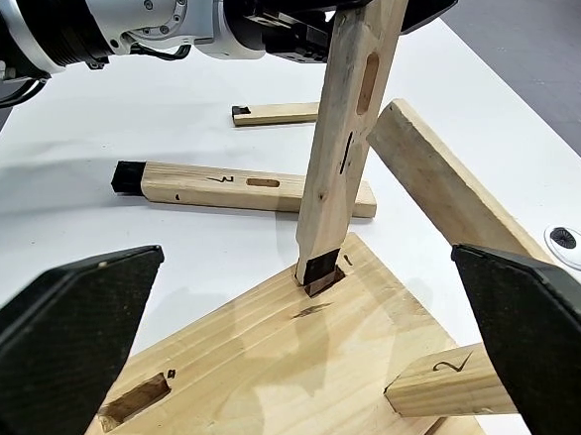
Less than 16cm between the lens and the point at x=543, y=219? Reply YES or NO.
NO
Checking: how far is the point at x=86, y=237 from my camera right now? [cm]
26.7cm or so.
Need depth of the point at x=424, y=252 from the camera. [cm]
The camera is 28.9cm from the point at x=424, y=252.
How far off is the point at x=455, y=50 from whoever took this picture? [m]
I'd say 0.588m.
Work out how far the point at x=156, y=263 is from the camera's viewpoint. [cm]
The depth is 9.5cm.
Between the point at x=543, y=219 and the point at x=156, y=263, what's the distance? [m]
Approximately 0.402m.
